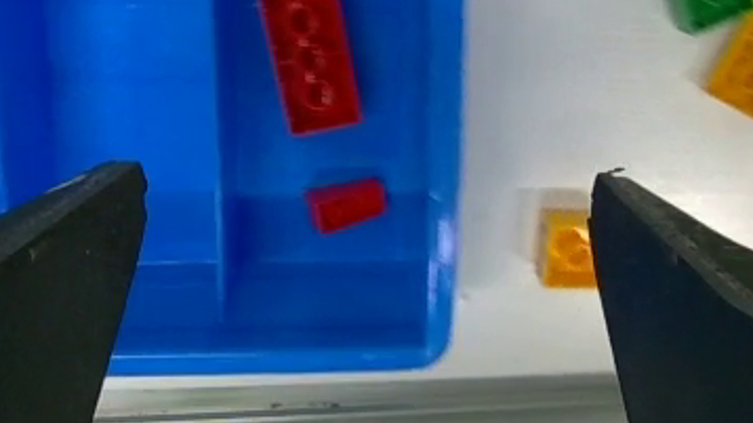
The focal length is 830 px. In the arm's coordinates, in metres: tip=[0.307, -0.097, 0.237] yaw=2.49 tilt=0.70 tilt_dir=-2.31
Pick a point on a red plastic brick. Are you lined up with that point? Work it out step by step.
Red plastic brick: at (303, 17)
Spot straight below the gripper: (350, 43)
Error right in the picture ≈ -0.019 m
Error up in the picture ≈ 0.010 m
Picture right, in the arm's axes = (cos(yaw), sin(yaw)) = (cos(2.49), sin(2.49)) = (-0.795, 0.606)
Picture up, in the arm's axes = (-sin(yaw), cos(yaw)) = (-0.606, -0.795)
Move = error right × picture right + error up × picture up = -0.019 × (-0.795, 0.606) + 0.010 × (-0.606, -0.795) = (0.009, -0.019) m
Goal = tip + move = (0.307, -0.097) + (0.009, -0.019) = (0.316, -0.116) m
Distance to move = √(0.009² + (-0.019)²) = 0.021 m
Lined up (within 0.02 m)? 0.021 ≥ 0.02, so no
